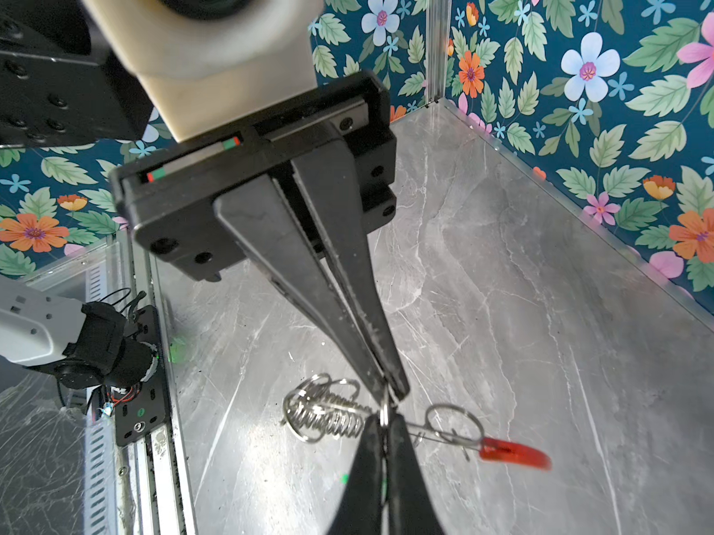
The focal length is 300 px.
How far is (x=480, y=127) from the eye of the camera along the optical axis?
0.668 m

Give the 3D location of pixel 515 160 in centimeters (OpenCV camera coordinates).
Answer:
(33.6, -21.3, 60.3)

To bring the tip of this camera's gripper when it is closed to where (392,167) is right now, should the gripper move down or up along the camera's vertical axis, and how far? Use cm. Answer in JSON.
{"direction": "up", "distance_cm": 9.3}

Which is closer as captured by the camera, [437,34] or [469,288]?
[469,288]

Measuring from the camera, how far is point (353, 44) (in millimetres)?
618

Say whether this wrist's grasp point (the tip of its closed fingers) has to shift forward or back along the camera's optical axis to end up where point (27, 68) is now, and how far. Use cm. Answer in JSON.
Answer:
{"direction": "forward", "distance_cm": 3.0}

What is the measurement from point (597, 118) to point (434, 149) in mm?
293

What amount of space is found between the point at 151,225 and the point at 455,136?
679 mm

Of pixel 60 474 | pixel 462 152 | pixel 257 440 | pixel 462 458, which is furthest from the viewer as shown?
pixel 462 152

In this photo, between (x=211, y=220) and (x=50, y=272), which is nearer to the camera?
(x=211, y=220)

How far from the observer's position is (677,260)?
41.3 centimetres

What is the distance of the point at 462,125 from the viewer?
2.170 feet

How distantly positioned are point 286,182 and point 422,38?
751mm

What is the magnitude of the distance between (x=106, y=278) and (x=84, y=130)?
596 mm

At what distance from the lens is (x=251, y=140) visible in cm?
10.6

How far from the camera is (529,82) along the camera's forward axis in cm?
51.3

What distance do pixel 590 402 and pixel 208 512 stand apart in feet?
1.648

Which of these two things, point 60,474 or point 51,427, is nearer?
point 60,474

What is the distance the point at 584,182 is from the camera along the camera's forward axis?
498 millimetres

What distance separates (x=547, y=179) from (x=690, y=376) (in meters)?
0.365

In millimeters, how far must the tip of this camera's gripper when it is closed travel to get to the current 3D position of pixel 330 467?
358

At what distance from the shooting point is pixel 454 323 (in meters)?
0.453

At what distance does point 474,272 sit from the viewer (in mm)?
486

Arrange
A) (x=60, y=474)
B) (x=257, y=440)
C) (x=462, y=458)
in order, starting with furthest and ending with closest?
(x=60, y=474), (x=257, y=440), (x=462, y=458)

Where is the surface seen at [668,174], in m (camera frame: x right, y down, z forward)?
(0.435, -0.122, 0.378)

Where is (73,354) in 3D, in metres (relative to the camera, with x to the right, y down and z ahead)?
(-0.324, 0.093, 0.380)

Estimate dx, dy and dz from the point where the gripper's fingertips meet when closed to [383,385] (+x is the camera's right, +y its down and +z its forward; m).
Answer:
(0.002, -0.012, 0.002)
